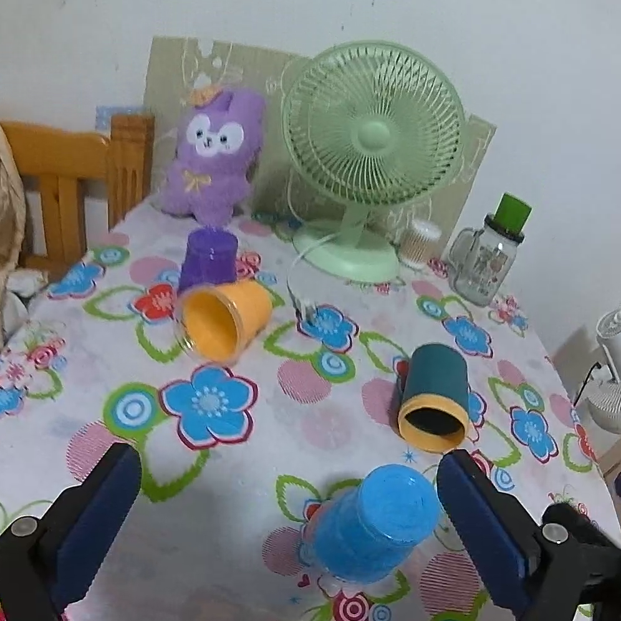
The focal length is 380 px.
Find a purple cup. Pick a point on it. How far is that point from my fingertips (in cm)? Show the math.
Where the fingertips would meet: at (285, 440), depth ~ 13.1 cm
Purple cup: at (209, 255), depth ~ 37.1 cm
Ahead = object depth - fingertip depth = 37.1 - 13.1 = 24.0 cm
Right of the fingertips ~ -7.5 cm
Down from the fingertips ~ -11.8 cm
Total distance = sqrt(ahead**2 + right**2 + down**2) = sqrt(24.0**2 + (-7.5)**2 + (-11.8)**2) = 27.8 cm
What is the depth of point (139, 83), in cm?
51.3
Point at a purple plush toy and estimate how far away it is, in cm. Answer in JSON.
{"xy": [212, 155], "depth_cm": 51.1}
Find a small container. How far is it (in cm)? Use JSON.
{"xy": [419, 241], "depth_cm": 59.5}
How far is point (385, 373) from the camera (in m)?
0.408
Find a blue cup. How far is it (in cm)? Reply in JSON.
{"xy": [368, 520], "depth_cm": 19.2}
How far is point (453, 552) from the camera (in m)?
0.260
